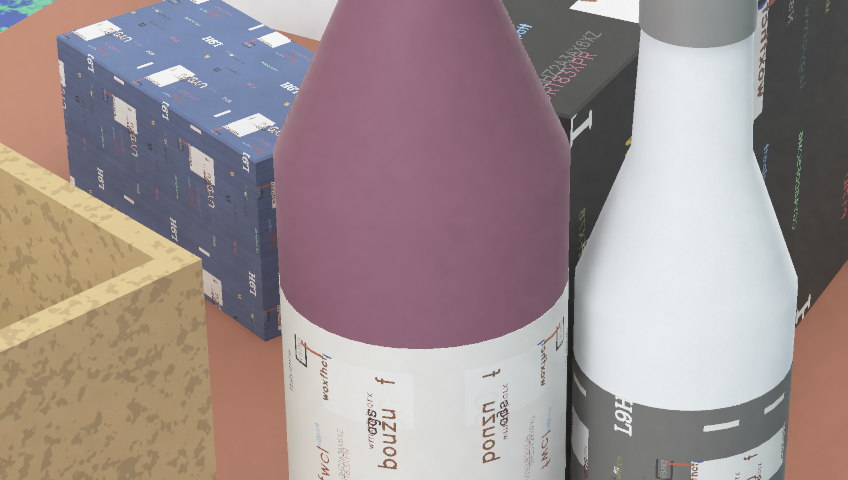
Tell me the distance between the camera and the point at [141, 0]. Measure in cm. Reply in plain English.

Approximately 116.0 cm.

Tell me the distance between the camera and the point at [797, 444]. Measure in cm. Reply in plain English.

Approximately 84.5 cm.

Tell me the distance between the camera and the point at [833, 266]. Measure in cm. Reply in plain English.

Approximately 93.2 cm.

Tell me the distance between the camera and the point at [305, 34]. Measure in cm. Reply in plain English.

Approximately 112.3 cm.

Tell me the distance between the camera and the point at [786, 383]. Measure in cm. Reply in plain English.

Approximately 67.6 cm.

